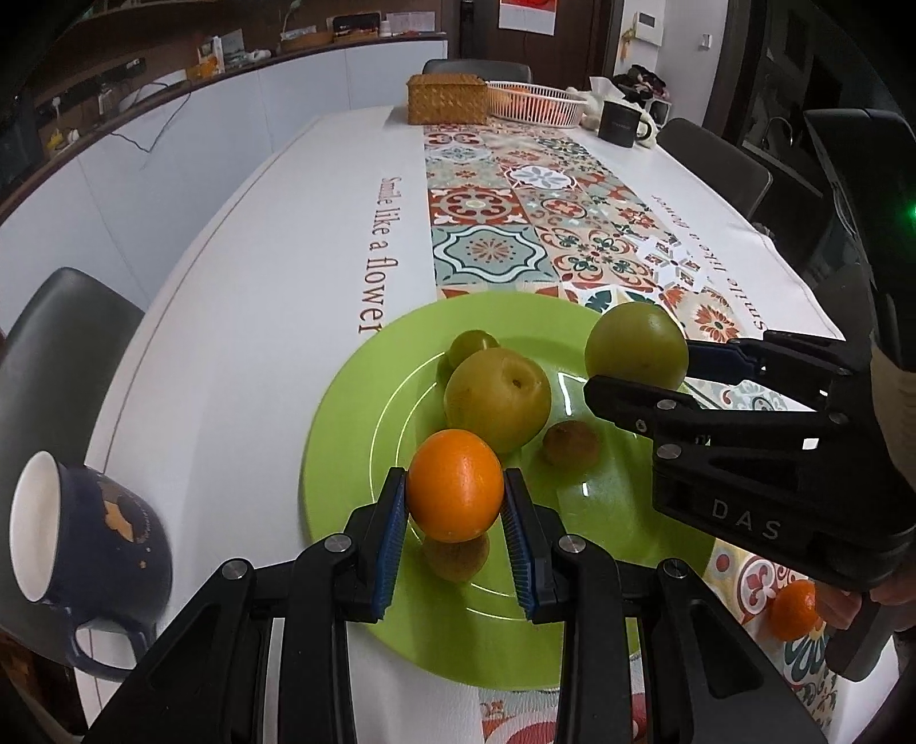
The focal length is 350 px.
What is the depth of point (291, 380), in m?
0.206
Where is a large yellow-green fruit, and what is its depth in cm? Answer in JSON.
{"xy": [634, 342], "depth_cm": 12.8}
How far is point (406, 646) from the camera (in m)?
0.111
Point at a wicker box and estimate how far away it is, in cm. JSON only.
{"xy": [443, 97], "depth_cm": 50.2}
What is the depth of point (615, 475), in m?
0.169
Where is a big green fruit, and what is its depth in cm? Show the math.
Location: (497, 394)
Endpoints: (453, 374), (545, 423)
Size in the image = √((545 - 453)² + (423 - 374)²) = 104 px
Actual size ≈ 4.6 cm
Depth = focal length · actual size / size in the image = 350 · 4.6 / 104 = 15.5 cm
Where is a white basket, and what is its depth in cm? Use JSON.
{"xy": [516, 102], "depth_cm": 54.8}
